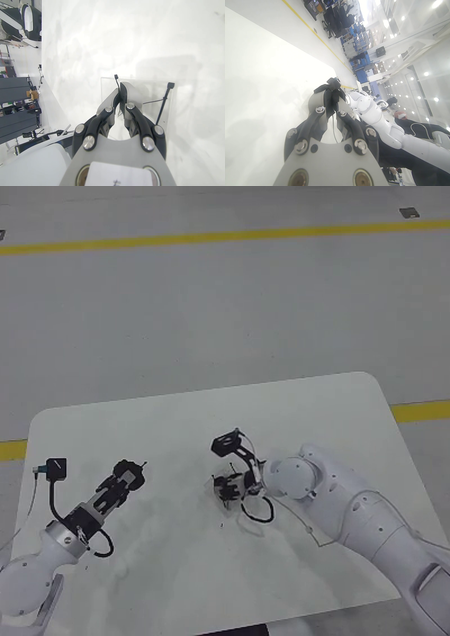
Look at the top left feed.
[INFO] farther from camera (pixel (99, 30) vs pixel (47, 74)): pixel (47, 74)
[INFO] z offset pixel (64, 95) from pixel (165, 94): 19.1 cm
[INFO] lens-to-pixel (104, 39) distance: 15.8 cm
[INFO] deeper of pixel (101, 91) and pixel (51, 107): pixel (51, 107)
